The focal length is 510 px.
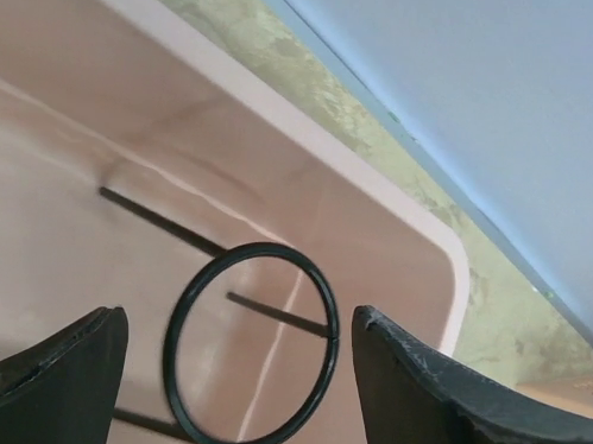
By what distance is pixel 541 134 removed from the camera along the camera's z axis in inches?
14.91

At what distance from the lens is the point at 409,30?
33.9 cm

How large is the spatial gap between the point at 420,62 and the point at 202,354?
0.246 meters

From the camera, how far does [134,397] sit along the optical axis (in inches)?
11.29

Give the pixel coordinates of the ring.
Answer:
(252, 349)

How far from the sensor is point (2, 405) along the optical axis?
0.074 meters

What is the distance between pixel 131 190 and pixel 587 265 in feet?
1.552

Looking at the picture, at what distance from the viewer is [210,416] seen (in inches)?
12.67

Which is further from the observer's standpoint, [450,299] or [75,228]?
[75,228]

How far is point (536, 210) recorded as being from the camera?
1.580 feet

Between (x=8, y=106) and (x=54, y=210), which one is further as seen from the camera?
(x=54, y=210)

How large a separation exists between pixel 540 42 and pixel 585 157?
119 mm

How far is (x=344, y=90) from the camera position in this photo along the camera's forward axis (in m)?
0.388

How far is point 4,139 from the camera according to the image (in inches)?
9.42

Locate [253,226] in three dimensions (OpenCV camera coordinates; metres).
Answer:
(-0.028, 0.003, 0.322)

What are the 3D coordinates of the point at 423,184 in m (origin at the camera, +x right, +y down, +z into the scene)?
(0.110, -0.032, 0.453)

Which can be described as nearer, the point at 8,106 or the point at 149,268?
the point at 8,106

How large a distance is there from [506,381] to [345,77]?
380 millimetres
